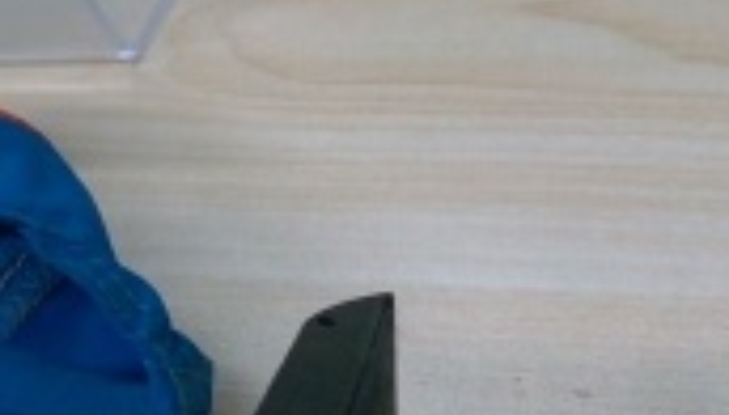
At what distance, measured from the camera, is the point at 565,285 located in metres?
0.145

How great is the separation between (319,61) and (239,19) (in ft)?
0.091

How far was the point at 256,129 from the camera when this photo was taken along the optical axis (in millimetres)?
191

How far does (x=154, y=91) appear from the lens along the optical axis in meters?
0.209

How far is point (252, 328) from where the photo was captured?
0.159 m

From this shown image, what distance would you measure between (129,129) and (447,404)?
100mm

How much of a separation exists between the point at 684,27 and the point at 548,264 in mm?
59

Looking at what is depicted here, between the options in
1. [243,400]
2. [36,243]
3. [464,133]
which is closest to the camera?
[36,243]

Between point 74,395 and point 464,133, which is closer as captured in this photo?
point 74,395

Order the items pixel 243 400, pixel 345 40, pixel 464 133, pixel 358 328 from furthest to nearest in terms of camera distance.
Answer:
pixel 345 40 > pixel 464 133 > pixel 243 400 > pixel 358 328

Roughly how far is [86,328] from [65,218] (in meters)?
0.052

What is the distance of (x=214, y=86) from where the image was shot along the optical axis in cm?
20.3

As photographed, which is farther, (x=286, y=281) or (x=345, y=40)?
(x=345, y=40)

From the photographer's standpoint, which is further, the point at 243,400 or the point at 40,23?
the point at 40,23

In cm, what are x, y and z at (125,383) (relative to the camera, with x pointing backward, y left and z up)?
(-15.0, 3.7, -2.8)

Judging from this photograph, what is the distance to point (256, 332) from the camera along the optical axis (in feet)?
0.519

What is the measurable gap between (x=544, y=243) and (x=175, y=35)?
0.352 feet

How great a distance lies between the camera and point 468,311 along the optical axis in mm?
148

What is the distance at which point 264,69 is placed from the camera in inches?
7.96

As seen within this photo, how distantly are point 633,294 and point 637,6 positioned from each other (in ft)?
0.223

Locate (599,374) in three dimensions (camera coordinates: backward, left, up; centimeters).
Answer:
(-13.3, -3.5, -2.5)

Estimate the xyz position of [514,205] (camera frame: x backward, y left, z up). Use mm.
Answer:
(-158, -26, 0)

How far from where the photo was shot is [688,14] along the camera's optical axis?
0.576 feet
